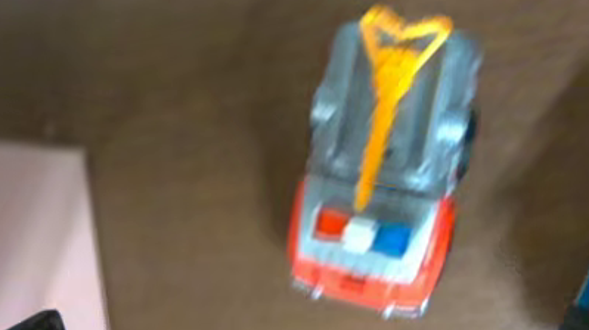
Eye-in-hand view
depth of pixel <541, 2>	201 millimetres
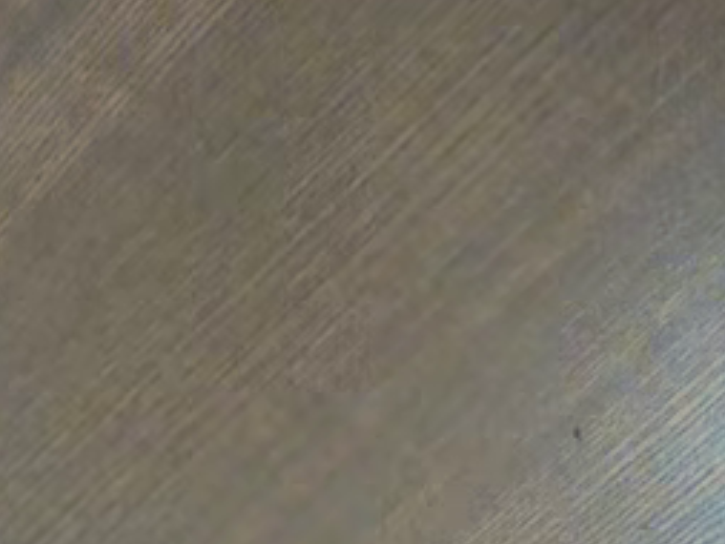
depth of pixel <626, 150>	318 millimetres
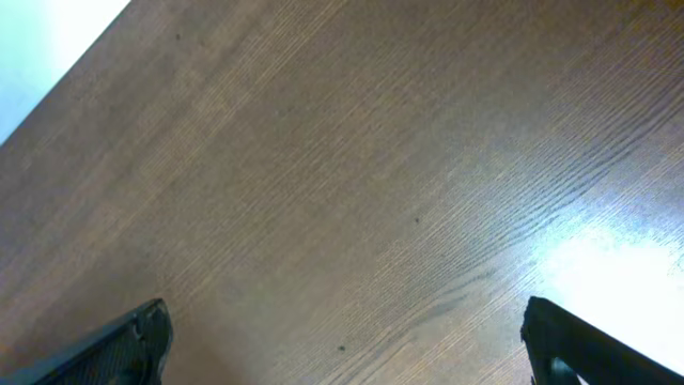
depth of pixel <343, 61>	316 millimetres
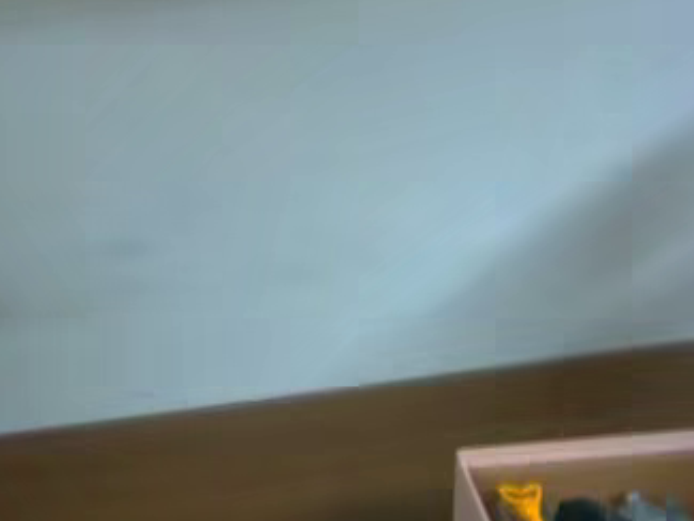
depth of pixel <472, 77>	599 millimetres
